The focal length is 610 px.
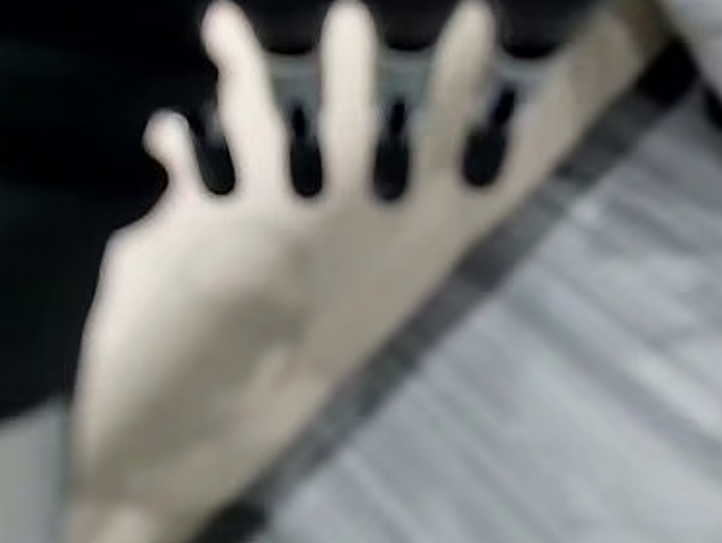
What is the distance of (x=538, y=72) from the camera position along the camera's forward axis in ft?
0.360

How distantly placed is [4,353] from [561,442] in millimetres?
615

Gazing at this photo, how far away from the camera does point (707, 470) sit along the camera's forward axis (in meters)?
0.606

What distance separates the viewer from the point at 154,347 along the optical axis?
0.475 meters

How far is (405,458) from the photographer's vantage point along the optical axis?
0.687 metres

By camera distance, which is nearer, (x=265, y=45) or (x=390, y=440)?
(x=265, y=45)

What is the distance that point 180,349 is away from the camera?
0.490 meters

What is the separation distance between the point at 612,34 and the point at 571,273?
0.868ft

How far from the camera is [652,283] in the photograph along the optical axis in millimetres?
698

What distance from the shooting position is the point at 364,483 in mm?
689

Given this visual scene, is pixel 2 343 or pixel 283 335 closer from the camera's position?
pixel 2 343

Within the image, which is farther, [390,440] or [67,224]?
[390,440]

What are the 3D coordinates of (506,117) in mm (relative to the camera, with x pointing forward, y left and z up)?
(123, -29, 30)

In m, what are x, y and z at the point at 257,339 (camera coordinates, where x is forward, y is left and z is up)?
(0.537, 0.091, -0.060)

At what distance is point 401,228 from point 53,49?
1.642ft

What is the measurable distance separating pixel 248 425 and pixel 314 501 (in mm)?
165

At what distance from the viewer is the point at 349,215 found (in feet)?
1.694

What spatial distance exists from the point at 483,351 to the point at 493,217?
162mm

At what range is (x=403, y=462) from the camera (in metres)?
0.687

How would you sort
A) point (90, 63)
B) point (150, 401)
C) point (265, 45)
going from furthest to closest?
point (150, 401), point (265, 45), point (90, 63)

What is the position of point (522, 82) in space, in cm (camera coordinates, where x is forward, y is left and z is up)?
(11.3, -2.9, 3.4)

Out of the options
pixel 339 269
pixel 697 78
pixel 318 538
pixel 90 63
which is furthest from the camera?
pixel 697 78

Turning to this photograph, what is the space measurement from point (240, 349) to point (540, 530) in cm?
35.9
